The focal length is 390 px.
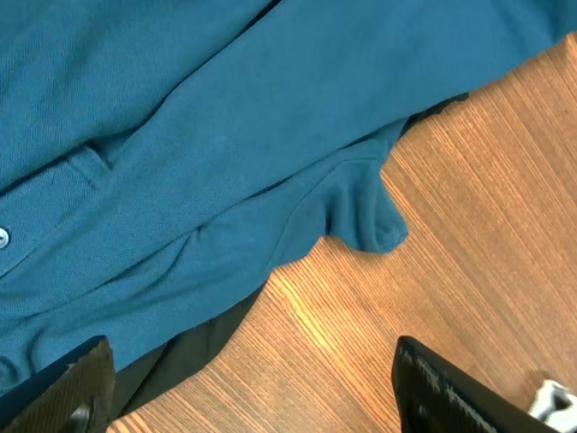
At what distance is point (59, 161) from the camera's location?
201 mm

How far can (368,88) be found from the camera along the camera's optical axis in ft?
0.90

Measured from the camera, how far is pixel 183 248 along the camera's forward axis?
0.23m

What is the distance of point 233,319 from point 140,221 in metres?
0.09

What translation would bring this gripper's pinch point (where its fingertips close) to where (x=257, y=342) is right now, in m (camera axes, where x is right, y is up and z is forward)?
(-0.014, -0.056, 0.184)

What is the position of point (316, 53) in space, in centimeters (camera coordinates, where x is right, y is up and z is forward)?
(1.8, 10.8, 26.0)

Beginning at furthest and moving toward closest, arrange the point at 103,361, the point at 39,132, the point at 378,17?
the point at 378,17, the point at 39,132, the point at 103,361

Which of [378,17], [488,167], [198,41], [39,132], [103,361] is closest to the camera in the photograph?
[103,361]

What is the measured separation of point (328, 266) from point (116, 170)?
168 millimetres

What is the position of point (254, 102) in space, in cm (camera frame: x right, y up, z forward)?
(-2.1, 7.0, 23.9)

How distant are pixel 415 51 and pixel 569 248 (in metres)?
0.25

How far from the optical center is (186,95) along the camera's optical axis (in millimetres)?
222

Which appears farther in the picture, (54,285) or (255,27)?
(255,27)

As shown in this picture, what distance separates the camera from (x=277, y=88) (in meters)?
0.25

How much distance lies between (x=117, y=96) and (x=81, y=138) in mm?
30

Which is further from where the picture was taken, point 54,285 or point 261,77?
point 261,77

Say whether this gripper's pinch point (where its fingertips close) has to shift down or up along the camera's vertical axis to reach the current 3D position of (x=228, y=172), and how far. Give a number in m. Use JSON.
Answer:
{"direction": "up", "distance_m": 0.060}

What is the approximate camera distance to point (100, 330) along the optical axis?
211mm

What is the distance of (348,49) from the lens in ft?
0.90

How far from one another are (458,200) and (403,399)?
284 millimetres

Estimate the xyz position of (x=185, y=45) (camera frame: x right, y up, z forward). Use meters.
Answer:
(-0.060, 0.099, 0.221)

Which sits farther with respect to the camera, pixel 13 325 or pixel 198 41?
pixel 198 41

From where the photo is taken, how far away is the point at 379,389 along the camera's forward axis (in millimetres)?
316

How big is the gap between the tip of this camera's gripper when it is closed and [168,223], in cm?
14.3

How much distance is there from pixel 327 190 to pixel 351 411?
0.18 metres

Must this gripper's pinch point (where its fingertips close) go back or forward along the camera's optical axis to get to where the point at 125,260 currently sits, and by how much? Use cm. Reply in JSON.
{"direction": "forward", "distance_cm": 11.9}

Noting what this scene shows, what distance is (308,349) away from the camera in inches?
11.56
